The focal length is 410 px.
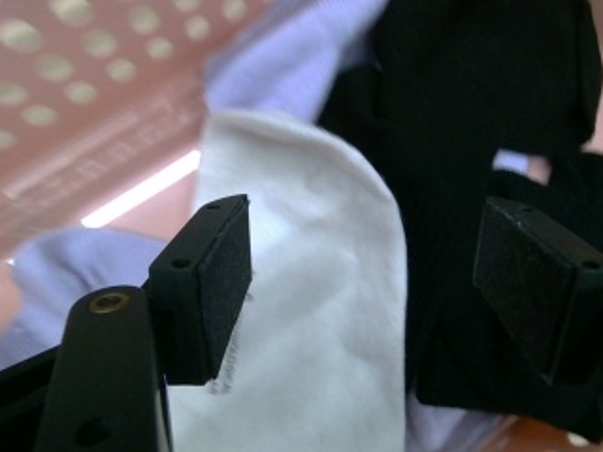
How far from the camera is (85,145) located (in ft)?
0.52

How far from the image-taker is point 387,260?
0.14m

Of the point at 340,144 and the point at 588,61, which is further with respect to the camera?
the point at 588,61

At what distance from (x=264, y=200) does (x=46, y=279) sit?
0.07 meters

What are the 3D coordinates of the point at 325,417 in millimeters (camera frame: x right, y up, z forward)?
(8, -65, 139)

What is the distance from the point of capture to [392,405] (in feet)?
0.45

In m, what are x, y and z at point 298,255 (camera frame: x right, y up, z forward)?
(-0.001, -0.011, 0.148)

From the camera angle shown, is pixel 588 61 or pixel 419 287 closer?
pixel 419 287

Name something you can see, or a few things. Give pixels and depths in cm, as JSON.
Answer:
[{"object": "black sock", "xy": [485, 142], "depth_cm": 14.5}, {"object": "white sock", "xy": [315, 311], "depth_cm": 14.4}, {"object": "basket wall", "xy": [42, 104], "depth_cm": 13.8}]

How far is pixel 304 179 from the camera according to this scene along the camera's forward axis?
0.15 m

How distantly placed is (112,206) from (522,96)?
0.17m

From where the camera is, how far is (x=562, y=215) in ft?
0.47

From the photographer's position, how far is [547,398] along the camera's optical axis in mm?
125

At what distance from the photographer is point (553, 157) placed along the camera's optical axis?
0.16 metres

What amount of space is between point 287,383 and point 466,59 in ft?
0.46

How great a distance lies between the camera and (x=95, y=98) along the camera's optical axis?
149 mm

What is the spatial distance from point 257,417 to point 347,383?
0.03 m
